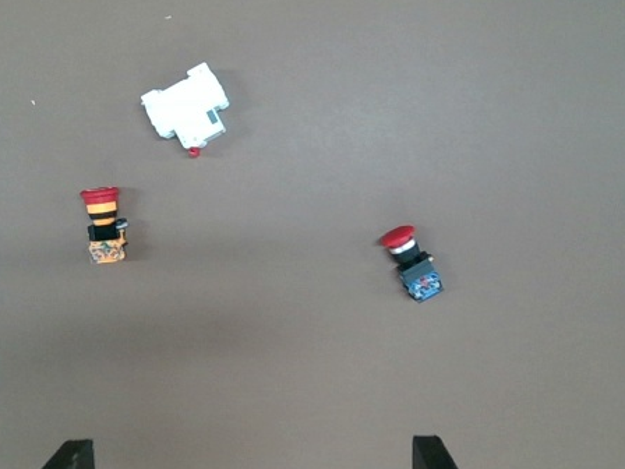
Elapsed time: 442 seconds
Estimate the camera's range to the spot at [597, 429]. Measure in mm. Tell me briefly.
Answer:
The depth of the spot at [597, 429] is 640 mm.
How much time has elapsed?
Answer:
442 seconds
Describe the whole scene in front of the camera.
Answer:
Three small electrical-looking parts lie spread out on a plain grey-brown surface. Two have red round caps on dark bodies, one with yellow-orange bands and the other with a white band, and the third is a white blocky module with a bit of red at one end. Two dark gripper fingertips show at the bottom edge.
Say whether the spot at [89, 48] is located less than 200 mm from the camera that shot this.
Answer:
nope
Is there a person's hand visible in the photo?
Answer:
No, there is no hand in view.
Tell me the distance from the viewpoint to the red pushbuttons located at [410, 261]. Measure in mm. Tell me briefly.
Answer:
The camera is separated from the red pushbuttons located at [410, 261] by 577 mm.
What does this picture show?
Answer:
It shows two red-capped button-like parts and a white blocky module on a plain grey-brown surface, with dark gripper tips at the bottom edge.
